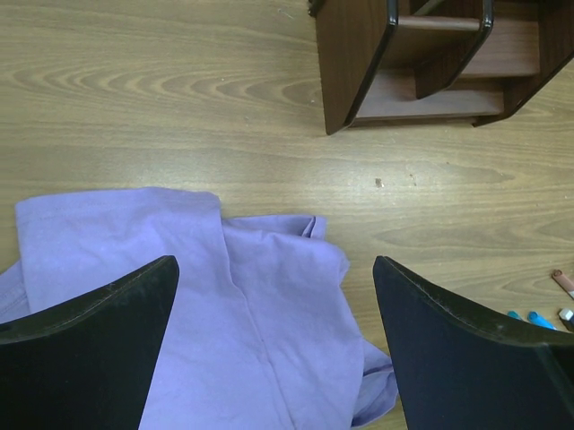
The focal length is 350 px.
Seen from the camera, the surface at x=309, y=273 lies at a depth of 31.4 centimetres.
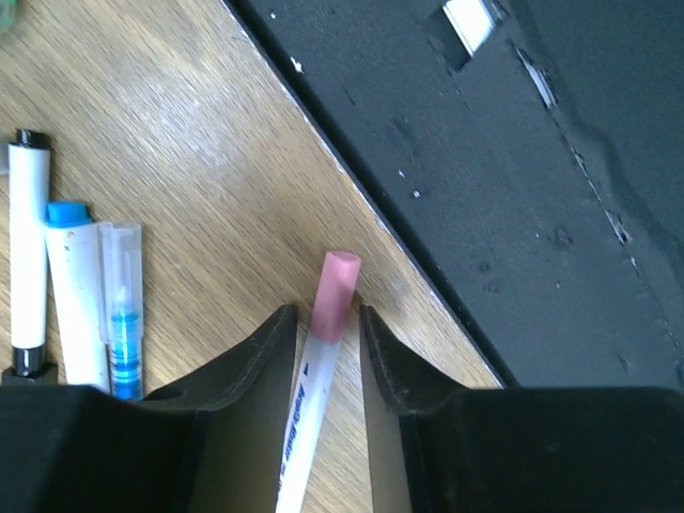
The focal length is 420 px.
Seen from the camera, the surface at x=502, y=98 lies at a depth of 13.5 centimetres.
